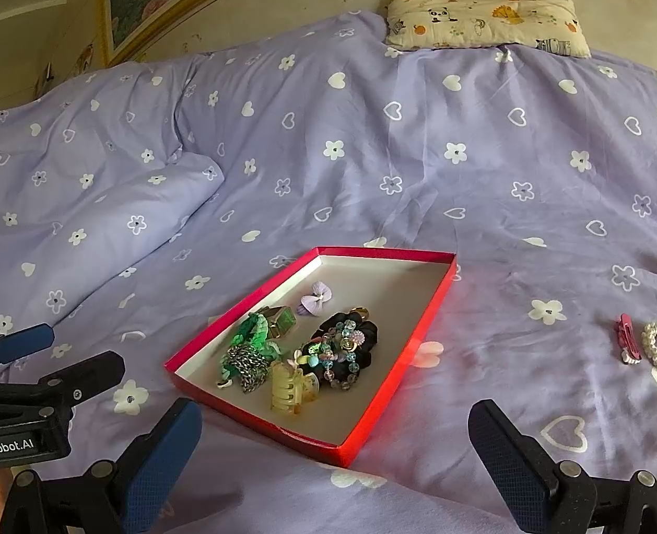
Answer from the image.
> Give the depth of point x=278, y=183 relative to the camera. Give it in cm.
I'd say 69.5 centimetres.
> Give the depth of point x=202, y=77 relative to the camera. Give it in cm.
I'd say 78.5 centimetres.
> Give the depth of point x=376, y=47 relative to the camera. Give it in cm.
I'd say 56.6 centimetres.
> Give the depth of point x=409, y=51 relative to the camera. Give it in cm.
I'd say 55.2 centimetres.
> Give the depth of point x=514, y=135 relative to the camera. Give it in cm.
I'd say 49.3 centimetres.
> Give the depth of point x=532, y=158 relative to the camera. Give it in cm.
I'd say 47.9 centimetres.
